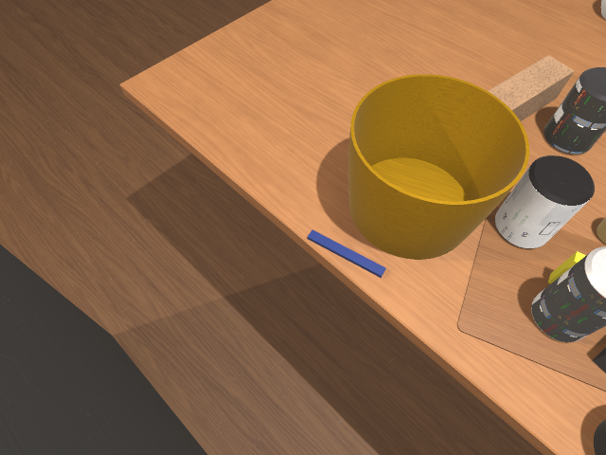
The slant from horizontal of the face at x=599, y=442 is 87 deg.
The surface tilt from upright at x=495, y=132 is 4 deg.
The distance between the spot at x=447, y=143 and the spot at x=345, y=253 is 220mm.
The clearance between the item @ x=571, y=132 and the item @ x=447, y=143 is 166mm.
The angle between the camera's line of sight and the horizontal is 58 deg.
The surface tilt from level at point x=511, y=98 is 0 deg.
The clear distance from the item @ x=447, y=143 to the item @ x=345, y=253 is 23mm.
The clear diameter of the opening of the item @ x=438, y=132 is 193mm.
